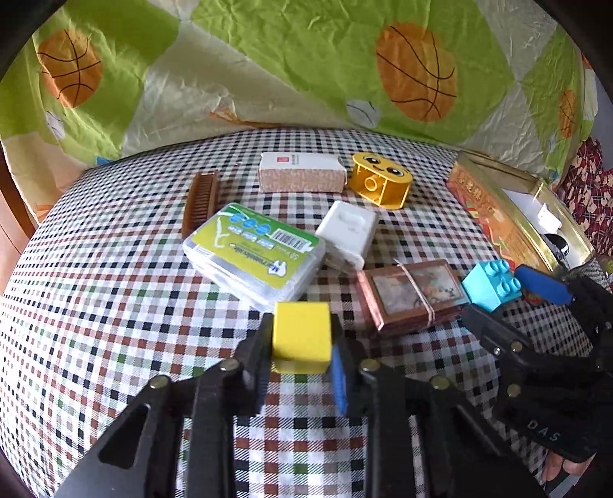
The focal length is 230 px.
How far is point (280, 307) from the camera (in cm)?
10.7
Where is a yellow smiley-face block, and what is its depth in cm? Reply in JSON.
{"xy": [381, 184], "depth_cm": 19.6}
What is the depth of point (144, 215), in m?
0.189
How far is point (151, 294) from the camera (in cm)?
13.7
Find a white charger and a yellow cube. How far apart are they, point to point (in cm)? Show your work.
White charger: pixel (349, 238), depth ≈ 14.8 cm
Yellow cube: pixel (302, 336), depth ≈ 9.9 cm
Gap in the image plane ≈ 5.7 cm
Depth gap = 14.8 - 9.9 = 4.9 cm
Total distance = √(gap in the image plane² + depth gap²) = √(5.7² + 4.9²) = 7.5 cm
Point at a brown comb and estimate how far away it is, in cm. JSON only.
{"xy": [201, 201], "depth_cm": 18.1}
